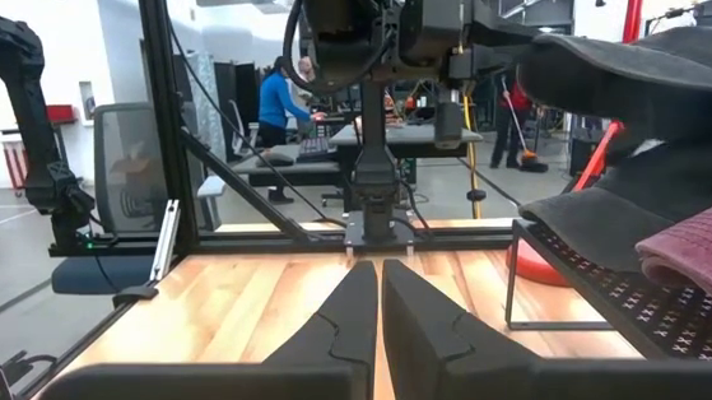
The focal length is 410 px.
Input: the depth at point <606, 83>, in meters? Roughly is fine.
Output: about 0.36 meters
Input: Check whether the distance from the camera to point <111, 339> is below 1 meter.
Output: yes
